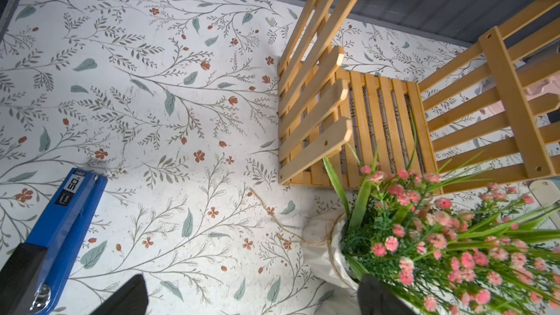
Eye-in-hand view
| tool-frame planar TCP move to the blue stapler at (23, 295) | 20.3 cm left, then 9.8 cm down |
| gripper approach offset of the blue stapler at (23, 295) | 5.9 cm |
